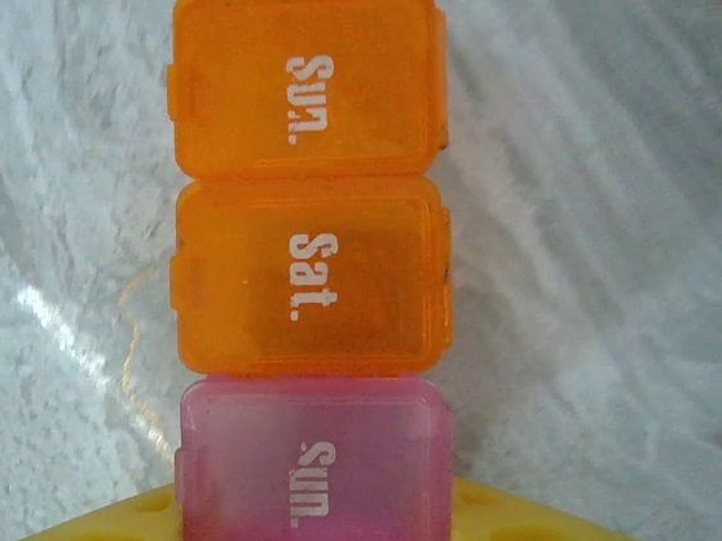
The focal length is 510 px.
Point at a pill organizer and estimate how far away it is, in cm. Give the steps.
Location: (303, 473)
Endpoints: (176, 474), (450, 474)
Size in pixels = 450 - 176 = 274 px
Real size ≈ 3.9 cm
Distance from the camera = focal length · real size / size in pixels = 510 · 3.9 / 274 = 7.3 cm
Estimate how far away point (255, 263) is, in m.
0.072
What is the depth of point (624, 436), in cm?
9.7
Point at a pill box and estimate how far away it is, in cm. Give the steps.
Location: (306, 87)
Endpoints: (168, 89), (445, 85)
Size in pixels = √((445 - 168)² + (89 - 85)²) = 277 px
Real size ≈ 4.0 cm
Distance from the camera = focal length · real size / size in pixels = 510 · 4.0 / 277 = 7.4 cm
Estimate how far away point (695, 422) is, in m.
0.096
